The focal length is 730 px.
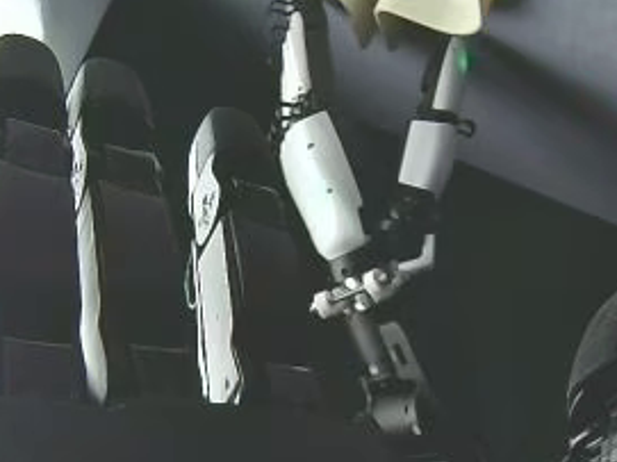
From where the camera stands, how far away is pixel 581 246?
2.623ft

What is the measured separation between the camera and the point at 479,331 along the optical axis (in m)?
0.790

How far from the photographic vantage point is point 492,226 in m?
0.819

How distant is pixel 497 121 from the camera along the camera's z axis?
661 millimetres

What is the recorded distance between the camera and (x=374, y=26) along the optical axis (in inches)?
21.56

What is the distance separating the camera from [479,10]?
457 millimetres
